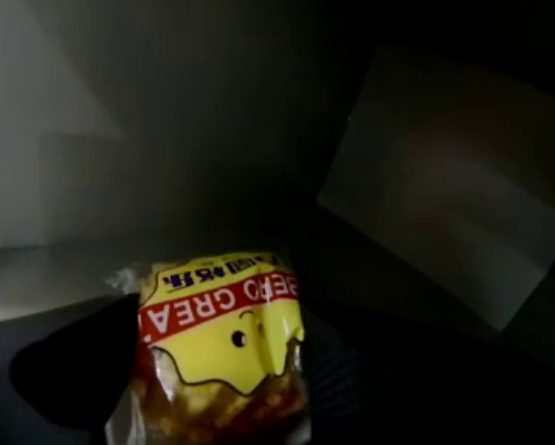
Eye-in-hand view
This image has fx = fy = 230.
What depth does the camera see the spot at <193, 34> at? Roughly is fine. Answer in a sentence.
The scene depth at the spot at <193, 34> is 99 millimeters.
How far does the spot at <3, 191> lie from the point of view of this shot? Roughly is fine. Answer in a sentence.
Looking through the camera, the spot at <3, 191> is about 68 millimeters away.
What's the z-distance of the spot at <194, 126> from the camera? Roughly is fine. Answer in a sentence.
In this image, the depth of the spot at <194, 126> is roughly 135 millimeters.
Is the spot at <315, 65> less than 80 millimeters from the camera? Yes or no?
No
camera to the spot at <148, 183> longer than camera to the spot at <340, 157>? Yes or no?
No
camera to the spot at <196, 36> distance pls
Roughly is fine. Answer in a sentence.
The depth of the spot at <196, 36> is 100 millimeters.
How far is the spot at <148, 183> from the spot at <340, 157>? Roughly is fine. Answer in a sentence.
A straight line from the spot at <148, 183> to the spot at <340, 157> would be 244 millimeters long.
